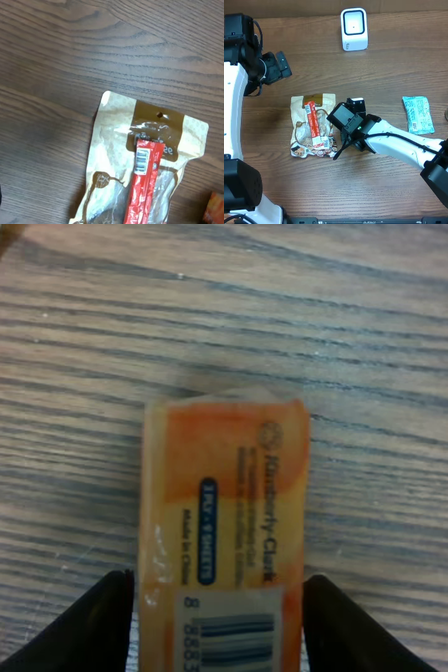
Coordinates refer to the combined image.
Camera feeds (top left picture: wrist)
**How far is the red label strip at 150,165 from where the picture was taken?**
26.7cm.

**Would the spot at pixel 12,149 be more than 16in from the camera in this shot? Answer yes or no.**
No.

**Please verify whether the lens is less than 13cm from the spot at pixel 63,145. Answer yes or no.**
No.

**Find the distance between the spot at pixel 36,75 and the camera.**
26.5cm.

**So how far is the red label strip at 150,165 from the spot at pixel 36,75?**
17.2cm.

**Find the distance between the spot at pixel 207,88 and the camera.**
30.1cm.

